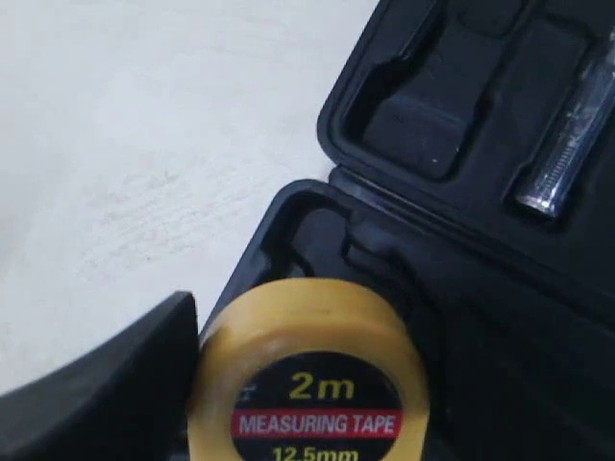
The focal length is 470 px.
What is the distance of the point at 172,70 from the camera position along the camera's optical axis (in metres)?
0.220

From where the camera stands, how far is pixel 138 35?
0.227 metres

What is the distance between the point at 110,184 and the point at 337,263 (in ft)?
0.368

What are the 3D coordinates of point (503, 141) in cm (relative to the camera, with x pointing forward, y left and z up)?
(16.1, -6.6, 2.4)

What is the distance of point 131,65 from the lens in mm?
225

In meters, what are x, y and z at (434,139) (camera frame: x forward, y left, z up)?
(0.176, -0.047, 0.027)

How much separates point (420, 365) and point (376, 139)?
0.103m

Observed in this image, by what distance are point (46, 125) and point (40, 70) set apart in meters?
0.029

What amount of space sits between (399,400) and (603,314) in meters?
0.081

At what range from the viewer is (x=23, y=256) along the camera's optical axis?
0.739 feet

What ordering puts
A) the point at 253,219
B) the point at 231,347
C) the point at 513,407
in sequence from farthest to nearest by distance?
the point at 253,219
the point at 231,347
the point at 513,407

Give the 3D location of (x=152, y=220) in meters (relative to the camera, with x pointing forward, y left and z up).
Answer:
(0.211, 0.069, -0.004)

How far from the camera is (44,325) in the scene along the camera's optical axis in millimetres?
218

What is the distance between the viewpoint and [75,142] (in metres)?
0.227

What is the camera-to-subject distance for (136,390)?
71 mm

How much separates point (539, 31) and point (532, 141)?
39mm

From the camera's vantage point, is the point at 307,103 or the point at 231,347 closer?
the point at 231,347

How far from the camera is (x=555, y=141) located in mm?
158

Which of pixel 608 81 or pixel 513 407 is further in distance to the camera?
pixel 608 81

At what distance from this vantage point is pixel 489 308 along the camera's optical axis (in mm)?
150

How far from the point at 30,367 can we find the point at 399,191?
183 mm

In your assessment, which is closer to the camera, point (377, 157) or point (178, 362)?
point (178, 362)

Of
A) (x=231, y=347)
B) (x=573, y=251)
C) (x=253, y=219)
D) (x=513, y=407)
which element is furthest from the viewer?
(x=253, y=219)
